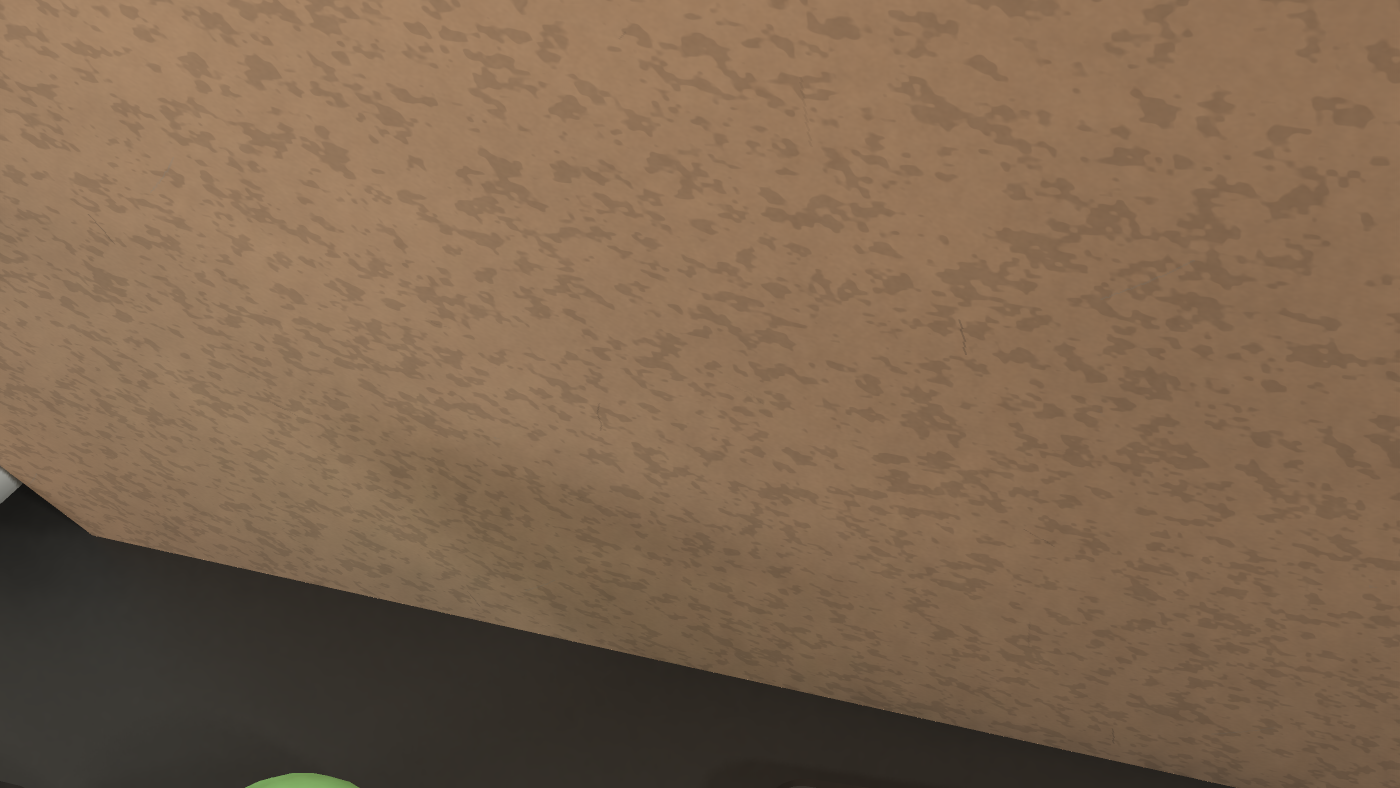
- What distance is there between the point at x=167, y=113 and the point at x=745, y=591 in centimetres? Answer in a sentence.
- That's roughly 12.9 centimetres.
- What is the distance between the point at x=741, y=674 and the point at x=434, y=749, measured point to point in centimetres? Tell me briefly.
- Roughly 6.5 centimetres in a straight line.
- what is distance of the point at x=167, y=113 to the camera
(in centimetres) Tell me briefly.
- About 22.2 centimetres.
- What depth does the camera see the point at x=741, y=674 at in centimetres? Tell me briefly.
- Roughly 34.9 centimetres from the viewpoint.
